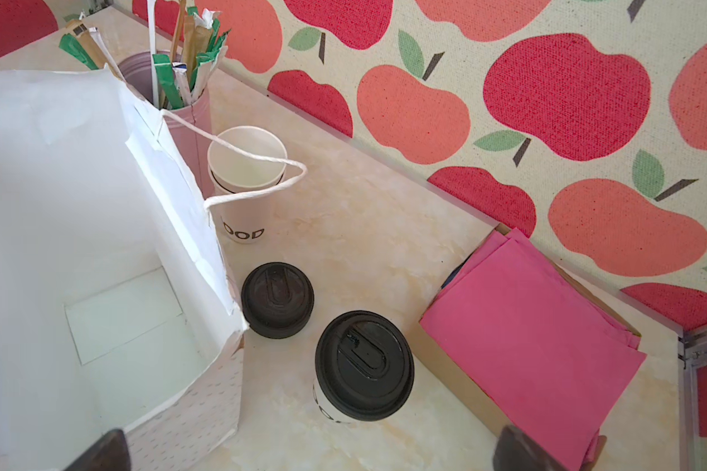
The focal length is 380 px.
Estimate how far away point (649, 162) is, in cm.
46.8
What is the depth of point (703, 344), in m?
0.542
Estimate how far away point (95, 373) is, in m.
0.389
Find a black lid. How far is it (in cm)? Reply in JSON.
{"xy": [363, 348], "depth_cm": 32.6}
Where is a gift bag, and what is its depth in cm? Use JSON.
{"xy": [121, 313], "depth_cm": 42.4}
